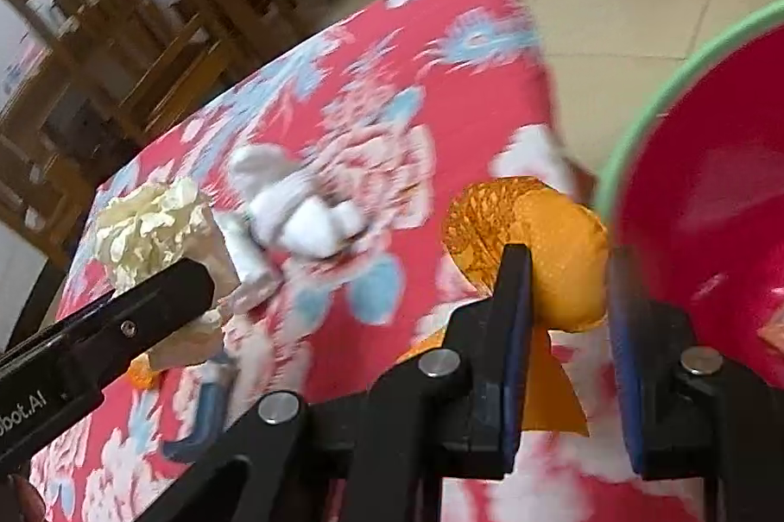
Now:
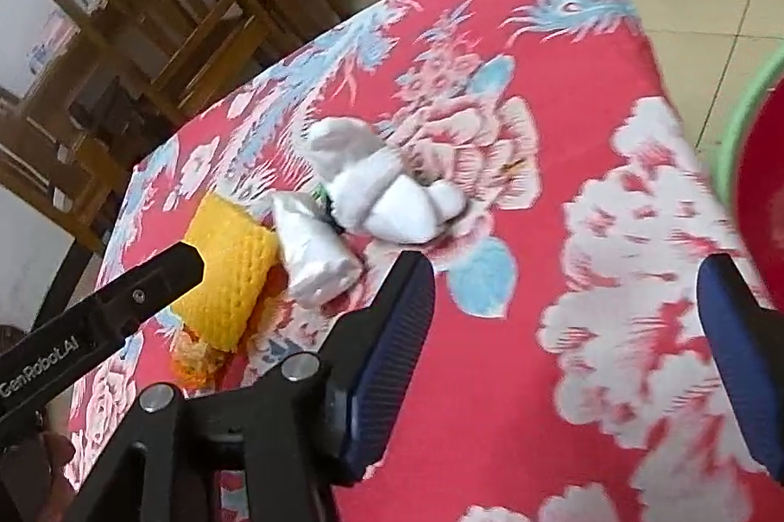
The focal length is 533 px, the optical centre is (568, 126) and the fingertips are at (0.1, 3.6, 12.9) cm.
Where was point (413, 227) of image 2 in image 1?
[319, 244]
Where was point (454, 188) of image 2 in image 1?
[357, 209]
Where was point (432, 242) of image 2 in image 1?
[335, 257]
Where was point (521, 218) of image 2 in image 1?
[411, 236]
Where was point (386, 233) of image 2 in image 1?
[297, 249]
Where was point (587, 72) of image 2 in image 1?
[483, 102]
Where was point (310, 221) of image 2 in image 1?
[238, 237]
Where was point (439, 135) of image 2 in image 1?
[353, 161]
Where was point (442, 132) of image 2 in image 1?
[356, 158]
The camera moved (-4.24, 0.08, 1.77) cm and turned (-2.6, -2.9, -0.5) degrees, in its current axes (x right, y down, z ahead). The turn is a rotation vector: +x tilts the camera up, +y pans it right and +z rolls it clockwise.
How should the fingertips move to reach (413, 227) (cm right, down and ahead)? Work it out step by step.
In image 1: (319, 244)
Lens distortion: too large to triangulate
Depth ~ 23.0 cm
Right of the camera ~ -7.0 cm
Down from the camera ~ 4.6 cm
Offset = (right, down, depth) - fingertips = (-7.0, 4.6, 23.0) - (0.1, 3.6, 12.9) = (-7.1, 1.0, 10.1) cm
Between the fingers? no
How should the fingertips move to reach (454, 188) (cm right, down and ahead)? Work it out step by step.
In image 1: (357, 209)
Lens distortion: too large to triangulate
Depth ~ 24.6 cm
Right of the camera = (x - centre x) * depth / focal length = (454 - 568) * 24.6 / 533 = -5.3 cm
Down from the camera = (y - centre y) * depth / focal length = (188 - 126) * 24.6 / 533 = 2.9 cm
Offset = (right, down, depth) - fingertips = (-5.3, 2.9, 24.6) - (0.1, 3.6, 12.9) = (-5.4, -0.7, 11.7) cm
Between the fingers? no
